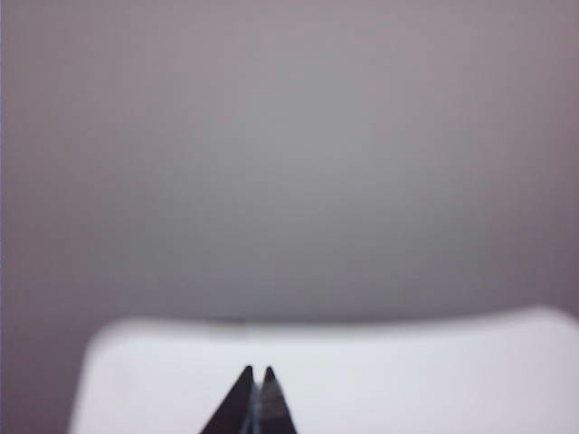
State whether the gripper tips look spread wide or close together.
Close together
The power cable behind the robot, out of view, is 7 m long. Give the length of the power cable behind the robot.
The power cable is 7 m long.
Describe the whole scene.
The view is very blurry, with a plain grey backdrop filling most of the frame. A bright white shape with rounded upper corners spans much of the lower part, and the dark tips of what looks like a gripper poke up in front of it.
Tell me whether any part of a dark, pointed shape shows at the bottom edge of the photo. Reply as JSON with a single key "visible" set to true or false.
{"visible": true}
How far does the point at column 407, row 371 lie from the point of view of this shot? [m] Number only.
0.50
